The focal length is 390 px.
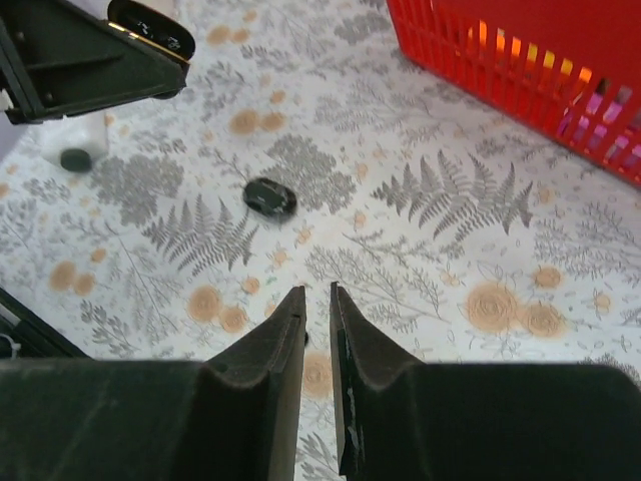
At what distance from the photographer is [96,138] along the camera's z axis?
544 mm

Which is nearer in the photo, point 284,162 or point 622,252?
point 622,252

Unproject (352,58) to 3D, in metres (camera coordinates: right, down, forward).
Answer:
(0.040, -0.237, 0.499)

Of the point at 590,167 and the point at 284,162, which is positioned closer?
the point at 590,167

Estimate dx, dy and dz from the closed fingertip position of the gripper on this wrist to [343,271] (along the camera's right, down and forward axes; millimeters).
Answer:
(24, 7, 251)

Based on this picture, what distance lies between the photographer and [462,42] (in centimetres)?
36.7

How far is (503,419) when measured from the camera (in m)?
0.03

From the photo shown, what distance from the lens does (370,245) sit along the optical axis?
40.2cm

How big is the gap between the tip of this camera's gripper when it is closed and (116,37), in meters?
0.19

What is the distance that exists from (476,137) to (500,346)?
21.5cm

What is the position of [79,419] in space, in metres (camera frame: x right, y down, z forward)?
(-0.019, 0.014, 0.031)

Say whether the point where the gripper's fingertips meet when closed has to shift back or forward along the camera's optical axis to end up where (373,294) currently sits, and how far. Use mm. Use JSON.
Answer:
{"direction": "forward", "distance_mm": 234}

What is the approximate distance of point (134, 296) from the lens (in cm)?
45.7

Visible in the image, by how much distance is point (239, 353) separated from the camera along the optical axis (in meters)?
0.08

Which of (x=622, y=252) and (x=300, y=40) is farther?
(x=300, y=40)

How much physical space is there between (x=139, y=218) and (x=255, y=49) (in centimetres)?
28.5

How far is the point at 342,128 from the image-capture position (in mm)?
464

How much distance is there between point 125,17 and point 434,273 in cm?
31.3

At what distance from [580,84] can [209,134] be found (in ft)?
1.35

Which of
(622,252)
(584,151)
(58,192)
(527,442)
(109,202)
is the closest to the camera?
(527,442)

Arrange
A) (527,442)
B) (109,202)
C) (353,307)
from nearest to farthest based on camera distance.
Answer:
(527,442)
(353,307)
(109,202)

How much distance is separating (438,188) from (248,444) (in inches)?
15.03

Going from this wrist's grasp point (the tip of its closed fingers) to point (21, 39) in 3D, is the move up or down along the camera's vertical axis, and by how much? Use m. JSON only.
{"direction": "up", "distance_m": 0.125}

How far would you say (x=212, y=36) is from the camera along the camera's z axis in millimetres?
590

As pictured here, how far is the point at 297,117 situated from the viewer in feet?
1.60

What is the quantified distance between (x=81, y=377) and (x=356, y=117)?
0.46 meters

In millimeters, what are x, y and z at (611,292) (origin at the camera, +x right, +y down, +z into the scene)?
(246, 40, 329)
